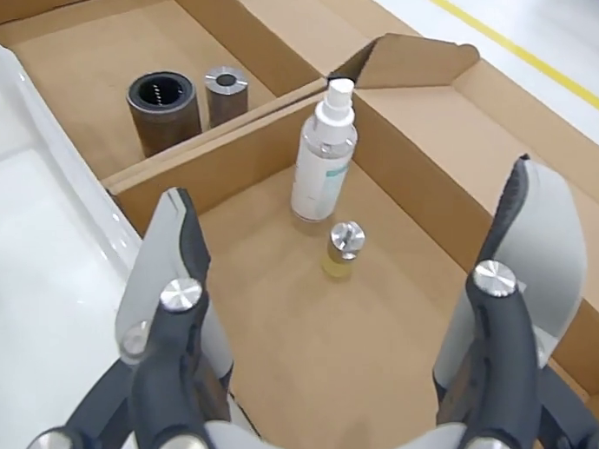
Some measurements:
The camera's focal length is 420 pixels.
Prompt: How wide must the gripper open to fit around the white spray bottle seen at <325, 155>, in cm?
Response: Approximately 3.9 cm.

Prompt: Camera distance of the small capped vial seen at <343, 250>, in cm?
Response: About 30.3 cm.

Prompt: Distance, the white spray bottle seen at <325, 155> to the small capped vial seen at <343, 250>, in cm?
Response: Roughly 7.0 cm in a straight line.

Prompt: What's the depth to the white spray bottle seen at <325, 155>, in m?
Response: 0.292 m.

